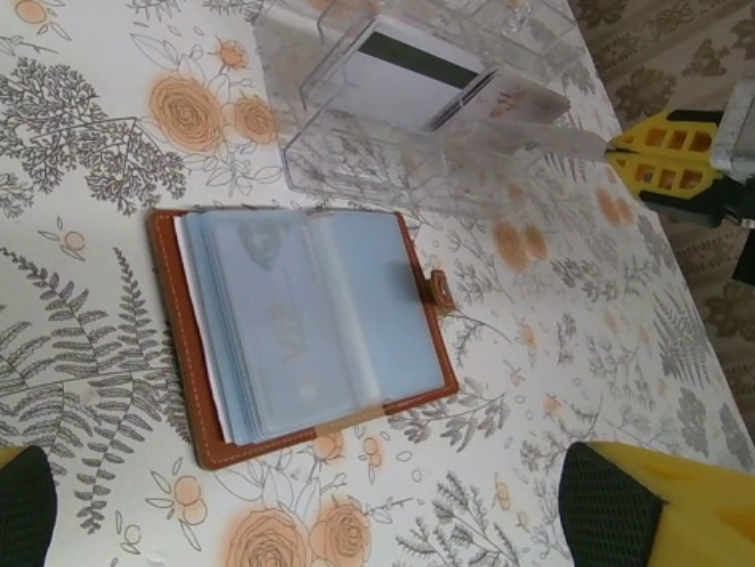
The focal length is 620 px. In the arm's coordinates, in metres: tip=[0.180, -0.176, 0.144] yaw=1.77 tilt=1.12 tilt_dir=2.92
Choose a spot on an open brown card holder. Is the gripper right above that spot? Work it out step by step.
Open brown card holder: pixel (305, 331)
Where the gripper would land: (18, 533)
Offset right in the image ≈ 0.101 m
Offset up in the image ≈ 0.084 m
Image right, in the arm's axes = (cos(yaw), sin(yaw)) = (cos(1.77), sin(1.77)) = (-0.198, 0.980)
Image up, in the arm's axes = (-sin(yaw), cos(yaw)) = (-0.980, -0.198)
Move = offset right × image right + offset up × image up = 0.101 × (-0.198, 0.980) + 0.084 × (-0.980, -0.198) = (-0.102, 0.082) m
Target = tip + move = (0.180, -0.176) + (-0.102, 0.082) = (0.078, -0.094) m
Distance to move = √((-0.102)² + 0.082²) = 0.131 m
Lined up (within 0.02 m)? 0.131 ≥ 0.02, so no
